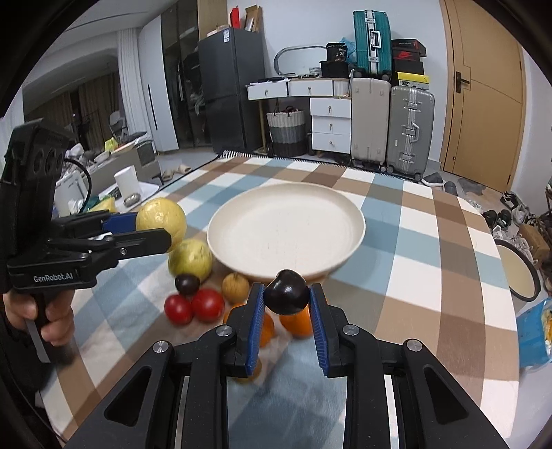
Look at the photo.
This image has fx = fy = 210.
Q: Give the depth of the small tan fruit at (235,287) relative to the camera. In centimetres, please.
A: 19.7 cm
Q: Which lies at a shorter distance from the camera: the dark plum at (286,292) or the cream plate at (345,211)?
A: The dark plum
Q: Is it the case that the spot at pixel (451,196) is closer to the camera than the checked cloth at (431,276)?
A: No
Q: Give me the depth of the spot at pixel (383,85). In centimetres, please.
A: 126.1 cm
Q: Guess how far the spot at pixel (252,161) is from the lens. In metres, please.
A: 0.555 m
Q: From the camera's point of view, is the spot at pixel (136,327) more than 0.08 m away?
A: Yes
